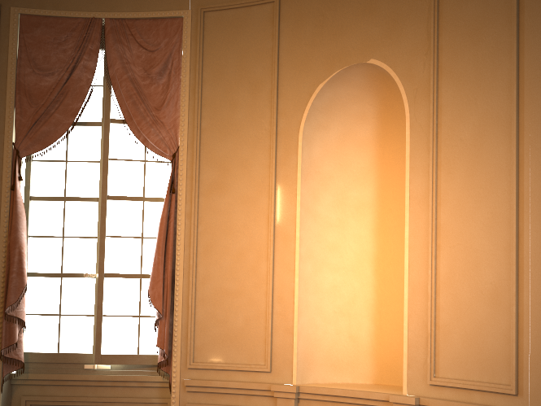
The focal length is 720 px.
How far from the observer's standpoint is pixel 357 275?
533 centimetres

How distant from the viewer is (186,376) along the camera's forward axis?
5476 millimetres

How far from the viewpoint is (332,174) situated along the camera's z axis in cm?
545

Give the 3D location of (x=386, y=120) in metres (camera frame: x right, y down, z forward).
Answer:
(0.86, -0.61, 5.38)

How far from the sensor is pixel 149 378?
18.9 ft

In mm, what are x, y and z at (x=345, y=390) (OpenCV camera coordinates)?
(498, 1260, 4736)

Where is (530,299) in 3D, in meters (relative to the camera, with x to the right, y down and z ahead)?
(1.37, 0.50, 3.68)

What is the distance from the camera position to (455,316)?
13.7ft

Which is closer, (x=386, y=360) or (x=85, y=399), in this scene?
(x=386, y=360)

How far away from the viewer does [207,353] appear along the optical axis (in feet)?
17.9

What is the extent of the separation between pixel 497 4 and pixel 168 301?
10.3 feet

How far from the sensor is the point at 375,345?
520 centimetres

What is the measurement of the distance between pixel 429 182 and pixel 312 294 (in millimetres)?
1311

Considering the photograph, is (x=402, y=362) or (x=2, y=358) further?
(x=2, y=358)

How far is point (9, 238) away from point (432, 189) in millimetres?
3292

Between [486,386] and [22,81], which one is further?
[22,81]

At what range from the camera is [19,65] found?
605cm

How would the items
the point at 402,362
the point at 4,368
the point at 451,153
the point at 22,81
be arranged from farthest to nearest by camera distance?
1. the point at 22,81
2. the point at 4,368
3. the point at 402,362
4. the point at 451,153

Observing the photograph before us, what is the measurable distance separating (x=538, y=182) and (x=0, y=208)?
410 cm

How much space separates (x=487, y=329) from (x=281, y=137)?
2.22 m

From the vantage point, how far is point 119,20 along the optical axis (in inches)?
240

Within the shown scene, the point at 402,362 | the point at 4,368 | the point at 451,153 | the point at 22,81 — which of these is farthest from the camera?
the point at 22,81

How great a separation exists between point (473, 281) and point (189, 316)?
7.65ft
